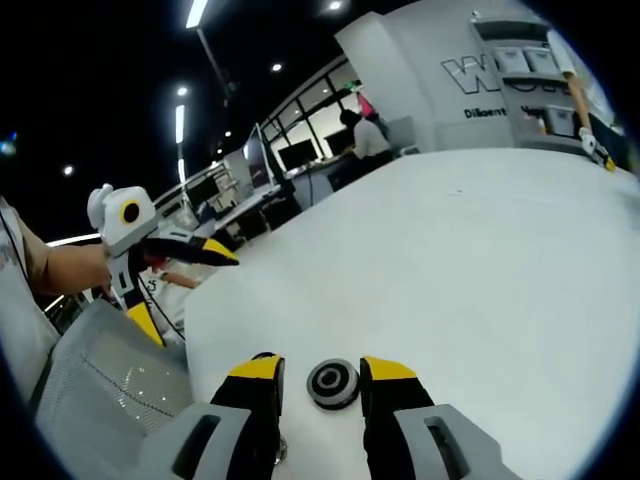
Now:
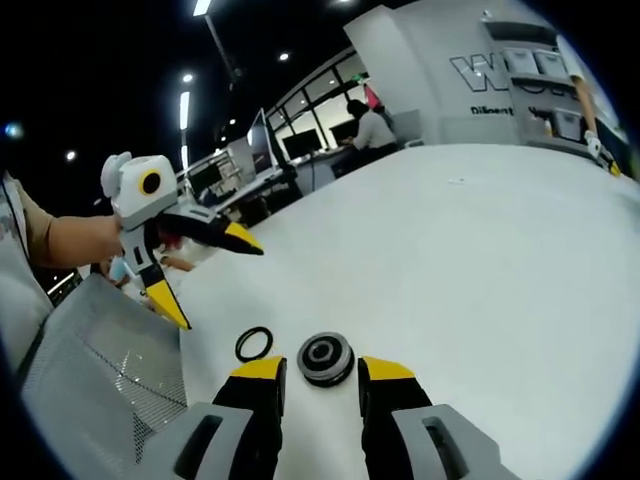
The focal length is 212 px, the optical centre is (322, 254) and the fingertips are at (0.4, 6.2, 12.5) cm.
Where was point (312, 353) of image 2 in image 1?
[321, 380]
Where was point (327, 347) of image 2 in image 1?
[335, 374]
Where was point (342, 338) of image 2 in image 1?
[348, 364]
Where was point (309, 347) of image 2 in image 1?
[318, 374]
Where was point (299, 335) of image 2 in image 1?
[306, 360]
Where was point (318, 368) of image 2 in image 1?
[327, 394]
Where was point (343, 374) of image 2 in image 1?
[351, 398]
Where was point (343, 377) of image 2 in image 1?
[351, 400]
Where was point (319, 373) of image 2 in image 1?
[328, 398]
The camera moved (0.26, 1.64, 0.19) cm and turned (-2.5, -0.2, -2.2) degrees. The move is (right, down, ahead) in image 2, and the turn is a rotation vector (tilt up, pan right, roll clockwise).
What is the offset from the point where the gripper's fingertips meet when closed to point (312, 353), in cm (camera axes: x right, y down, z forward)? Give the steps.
In image 1: (321, 380)
Lens distortion: too large to triangulate
Estimated depth ~ 14.9 cm
Right of the camera ~ -0.8 cm
Down from the camera ~ 7.5 cm
From the fingertips = (right, down, depth) - fingertips = (-0.8, 7.5, 14.9) - (0.4, 6.2, 12.5) = (-1.2, 1.3, 2.4) cm
If I closed now, would that point be between the fingertips? no
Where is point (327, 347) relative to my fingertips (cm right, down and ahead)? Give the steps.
In image 1: (335, 374)
Lens distortion: too large to triangulate
Estimated depth ~ 14.9 cm
Right of the camera ~ 0.4 cm
Down from the camera ~ 7.0 cm
From the fingertips = (right, down, depth) - fingertips = (0.4, 7.0, 14.9) - (0.4, 6.2, 12.5) = (0.0, 0.8, 2.4) cm
If I closed now, would that point be between the fingertips? no
